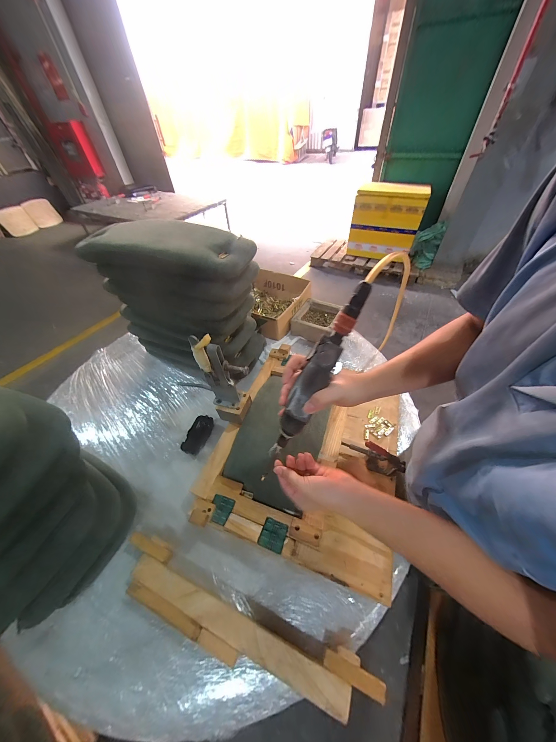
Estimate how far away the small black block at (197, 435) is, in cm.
65.7
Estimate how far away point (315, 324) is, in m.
0.885
